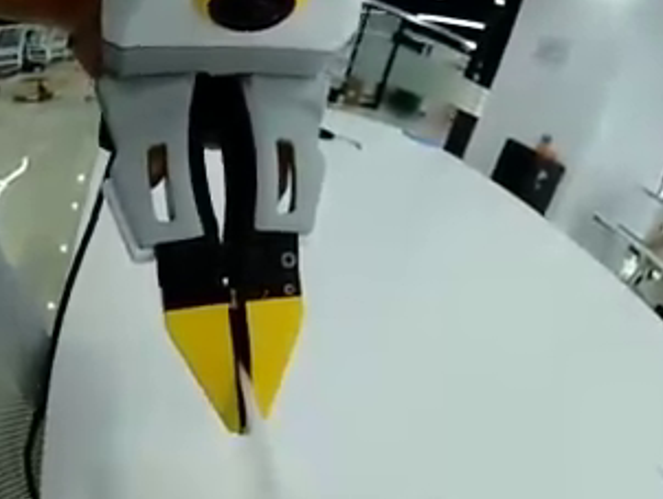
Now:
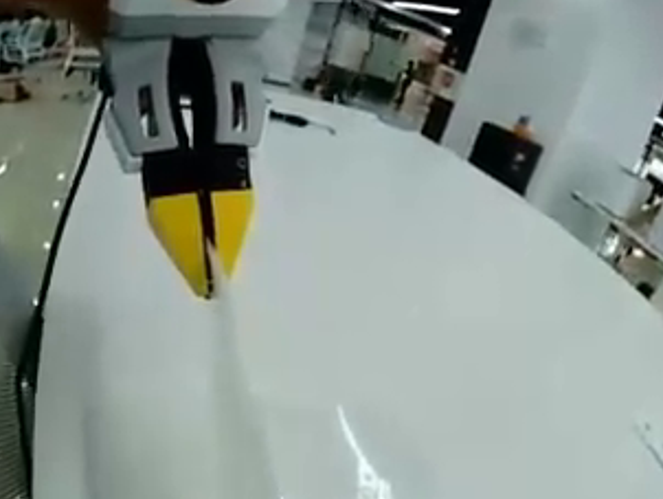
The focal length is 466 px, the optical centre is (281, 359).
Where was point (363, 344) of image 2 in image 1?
[392, 382]
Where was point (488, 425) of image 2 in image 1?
[518, 472]
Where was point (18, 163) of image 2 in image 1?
[39, 163]
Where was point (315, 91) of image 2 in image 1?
[338, 101]
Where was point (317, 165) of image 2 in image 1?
[346, 187]
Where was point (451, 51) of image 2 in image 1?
[475, 66]
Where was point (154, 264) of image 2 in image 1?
hidden
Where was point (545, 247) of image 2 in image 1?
[571, 272]
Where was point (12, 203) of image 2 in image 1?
[28, 208]
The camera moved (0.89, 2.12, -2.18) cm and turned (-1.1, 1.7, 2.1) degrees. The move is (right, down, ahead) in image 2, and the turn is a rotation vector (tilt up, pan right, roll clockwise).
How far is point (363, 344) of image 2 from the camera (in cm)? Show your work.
Same point in image 1: (392, 382)
Lens distortion: small
With the camera's turn undone = (392, 382) rotated by (1.1, -1.7, -2.1) degrees = (378, 369)
Shift in y = 369 - 344 = 25 px
Pixels from centre = 369 - 359 = 10 px
Depth = (focal length × move down - pixels from centre × move ahead) / shift = (466 × 2.12 - 10 × (-2.18)) / 25 = (987.92 - (-21.8)) / 25 = 1009.72 / 25 = 40.4 cm
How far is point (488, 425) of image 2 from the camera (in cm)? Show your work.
Same point in image 1: (518, 472)
Lens distortion: too large to triangulate
Estimated depth ≈ 35.5 cm
